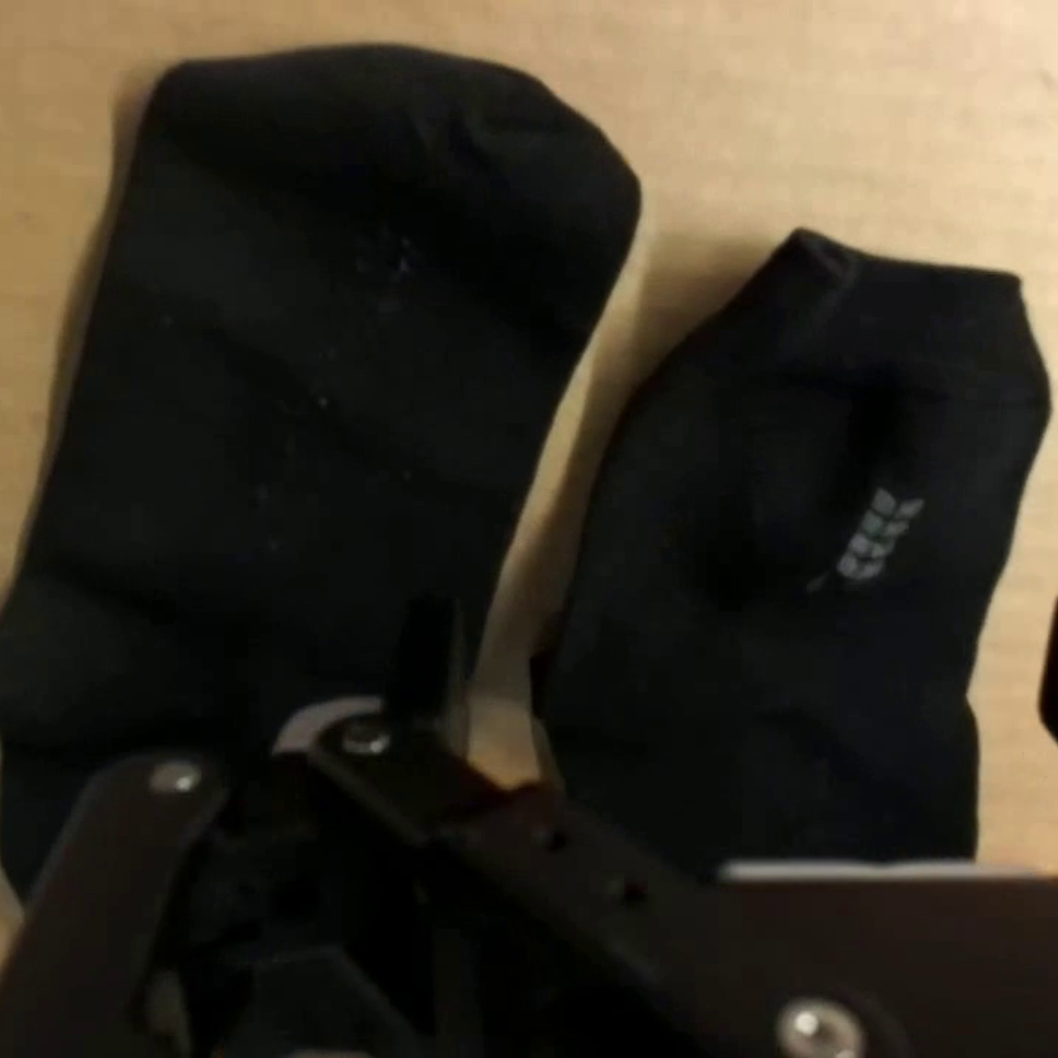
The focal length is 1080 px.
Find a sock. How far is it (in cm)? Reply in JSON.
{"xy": [753, 673], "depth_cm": 20.0}
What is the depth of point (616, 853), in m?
0.091
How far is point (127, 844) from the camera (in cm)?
9.8
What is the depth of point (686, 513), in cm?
19.1
